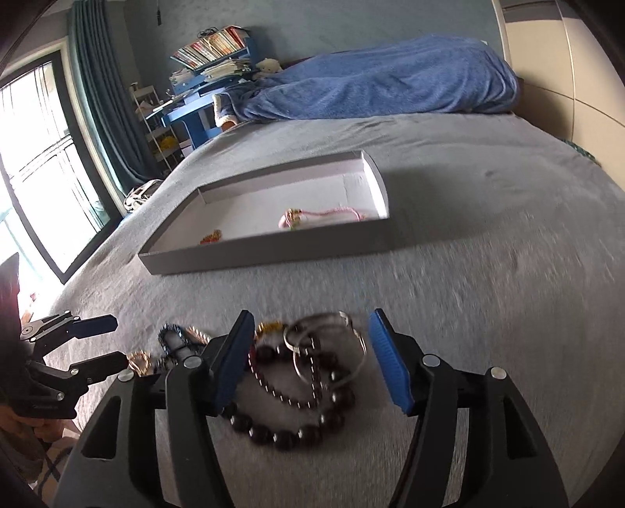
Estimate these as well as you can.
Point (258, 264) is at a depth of 0.23 meters.
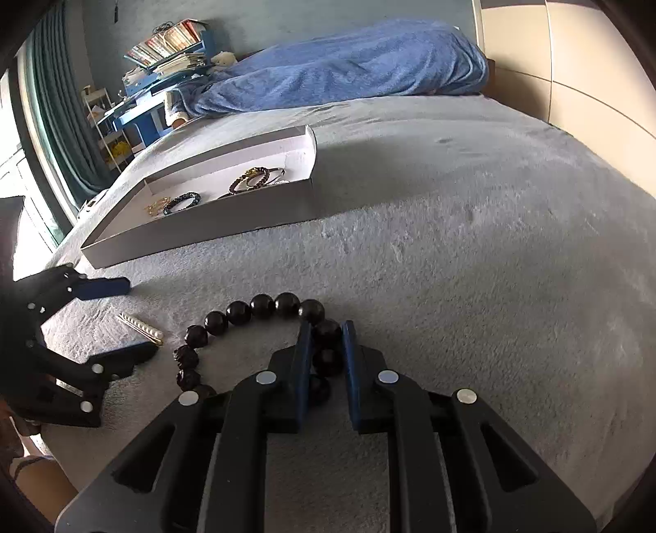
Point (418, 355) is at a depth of 0.11 meters.
